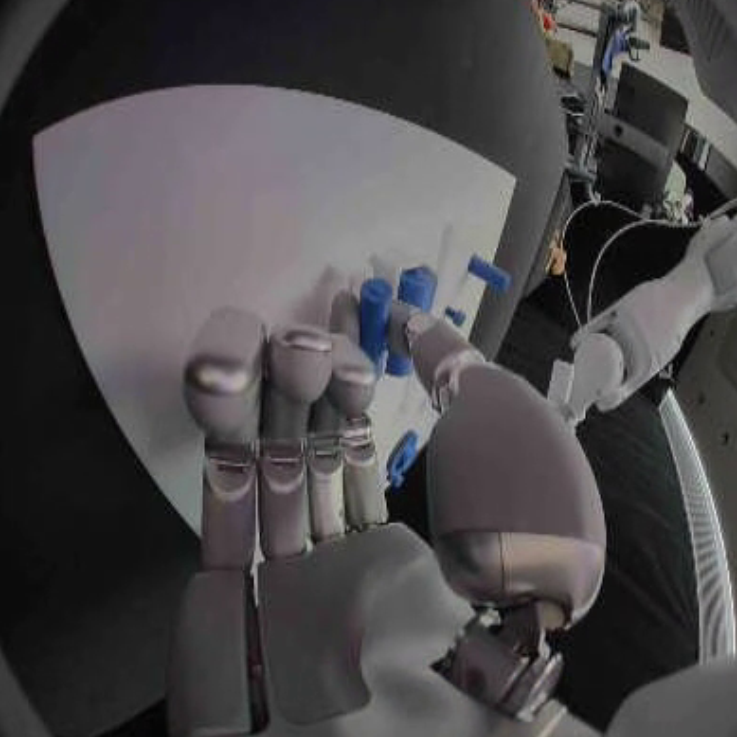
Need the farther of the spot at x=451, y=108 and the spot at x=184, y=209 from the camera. spot at x=451, y=108
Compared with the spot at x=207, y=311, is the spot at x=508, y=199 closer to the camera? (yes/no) No.
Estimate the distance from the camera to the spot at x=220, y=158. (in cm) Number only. 7.2
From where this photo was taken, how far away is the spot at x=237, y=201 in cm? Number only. 8.5
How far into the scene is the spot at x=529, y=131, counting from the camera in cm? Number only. 23.8
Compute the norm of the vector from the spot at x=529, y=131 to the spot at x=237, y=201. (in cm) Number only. 35.9
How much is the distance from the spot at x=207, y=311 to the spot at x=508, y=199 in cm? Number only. 34.1
